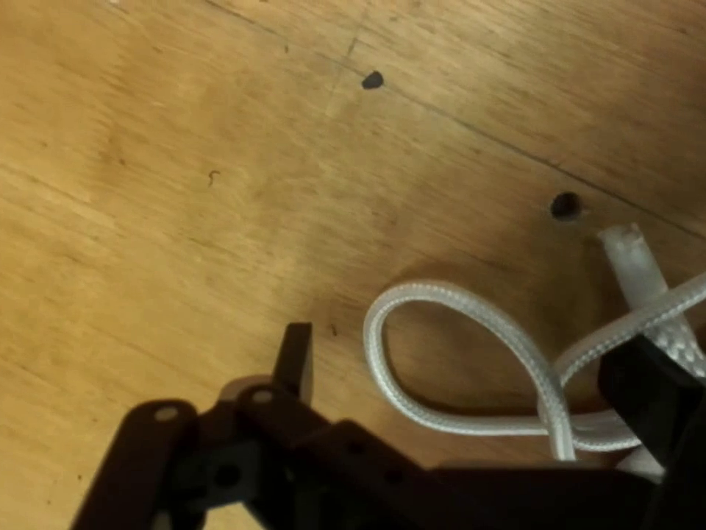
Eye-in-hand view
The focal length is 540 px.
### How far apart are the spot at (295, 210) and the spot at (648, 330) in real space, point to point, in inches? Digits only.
4.4

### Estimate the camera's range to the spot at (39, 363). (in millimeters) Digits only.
208

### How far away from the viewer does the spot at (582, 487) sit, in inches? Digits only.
3.5

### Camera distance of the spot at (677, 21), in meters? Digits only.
0.150

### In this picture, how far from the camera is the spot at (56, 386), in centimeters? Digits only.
20.9

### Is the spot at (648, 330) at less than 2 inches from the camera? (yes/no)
no

